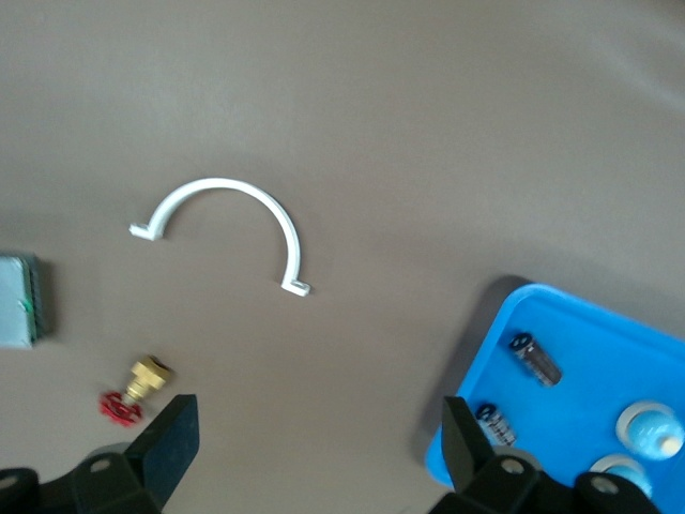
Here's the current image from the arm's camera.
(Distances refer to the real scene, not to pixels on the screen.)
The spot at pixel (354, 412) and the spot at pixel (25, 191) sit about 17.7 inches from each other.
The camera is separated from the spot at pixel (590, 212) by 17.9 inches.
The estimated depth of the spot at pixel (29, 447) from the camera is 20.2 inches.
